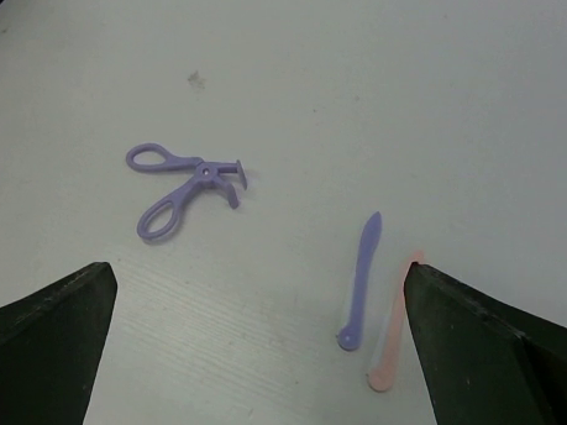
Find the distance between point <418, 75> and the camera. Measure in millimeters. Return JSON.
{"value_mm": 429}

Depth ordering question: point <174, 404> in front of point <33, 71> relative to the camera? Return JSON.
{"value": true}

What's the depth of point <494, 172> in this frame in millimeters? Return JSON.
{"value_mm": 393}

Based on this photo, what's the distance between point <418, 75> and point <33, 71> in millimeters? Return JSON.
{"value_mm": 339}

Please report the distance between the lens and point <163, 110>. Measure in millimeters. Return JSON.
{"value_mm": 404}

